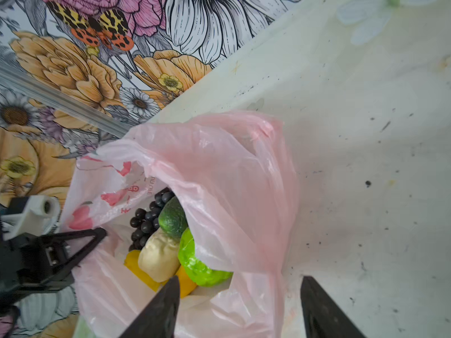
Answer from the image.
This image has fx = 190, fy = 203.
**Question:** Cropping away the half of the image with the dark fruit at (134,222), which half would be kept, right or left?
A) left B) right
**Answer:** B

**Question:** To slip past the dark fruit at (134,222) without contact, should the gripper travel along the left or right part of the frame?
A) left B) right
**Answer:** B

